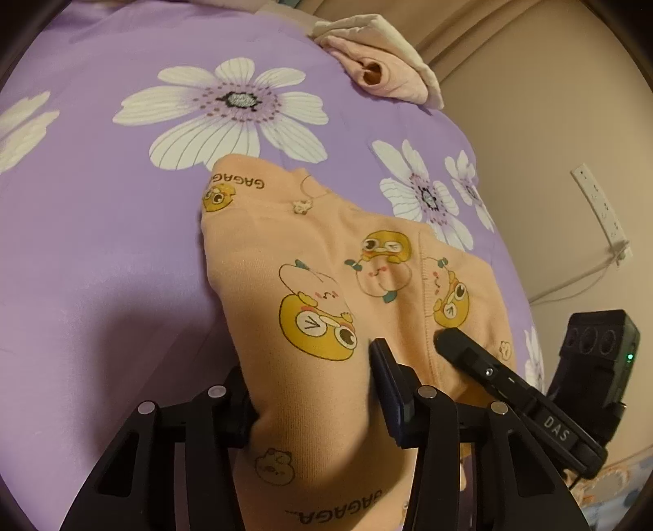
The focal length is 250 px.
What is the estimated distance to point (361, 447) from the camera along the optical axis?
0.260ft

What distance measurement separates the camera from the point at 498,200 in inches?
34.26

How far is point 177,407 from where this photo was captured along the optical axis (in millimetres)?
69

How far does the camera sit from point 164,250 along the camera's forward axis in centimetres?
11.7

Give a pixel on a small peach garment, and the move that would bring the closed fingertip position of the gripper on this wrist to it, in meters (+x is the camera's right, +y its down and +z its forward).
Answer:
(327, 278), offset (0.001, -0.036, -0.008)

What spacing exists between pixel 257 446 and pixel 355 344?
5.5 cm

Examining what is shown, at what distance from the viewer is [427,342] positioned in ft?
0.453

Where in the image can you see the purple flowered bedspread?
(102, 213)

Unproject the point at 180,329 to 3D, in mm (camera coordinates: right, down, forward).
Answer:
(-71, 24, 108)

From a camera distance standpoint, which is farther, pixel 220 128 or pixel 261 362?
pixel 220 128

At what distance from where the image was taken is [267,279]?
0.317 ft

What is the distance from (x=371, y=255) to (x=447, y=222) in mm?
249

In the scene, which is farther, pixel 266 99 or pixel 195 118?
pixel 266 99

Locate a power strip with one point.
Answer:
(604, 213)

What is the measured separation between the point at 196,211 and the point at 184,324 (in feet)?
0.235

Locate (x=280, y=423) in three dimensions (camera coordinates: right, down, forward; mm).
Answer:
(-15, 47, 73)

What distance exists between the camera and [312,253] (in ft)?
0.425

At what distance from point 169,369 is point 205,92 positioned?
0.263 m

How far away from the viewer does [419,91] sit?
1.279 feet

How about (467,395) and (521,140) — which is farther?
(521,140)
